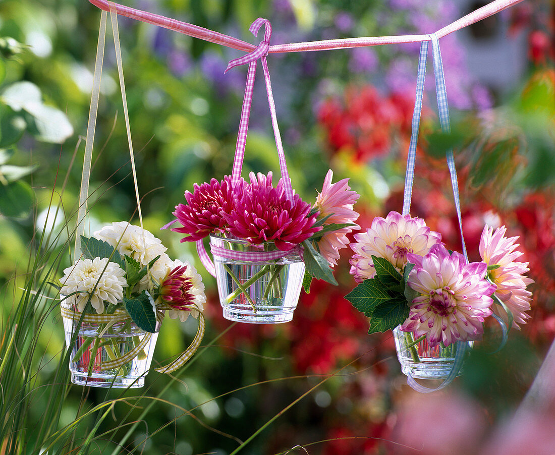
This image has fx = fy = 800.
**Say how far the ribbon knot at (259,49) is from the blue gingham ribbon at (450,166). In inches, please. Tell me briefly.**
My estimate is 7.9 inches.

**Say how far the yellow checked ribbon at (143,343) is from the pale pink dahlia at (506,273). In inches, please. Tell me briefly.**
My estimate is 12.4 inches.

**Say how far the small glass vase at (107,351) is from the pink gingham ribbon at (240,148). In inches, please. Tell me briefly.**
My estimate is 8.7 inches.

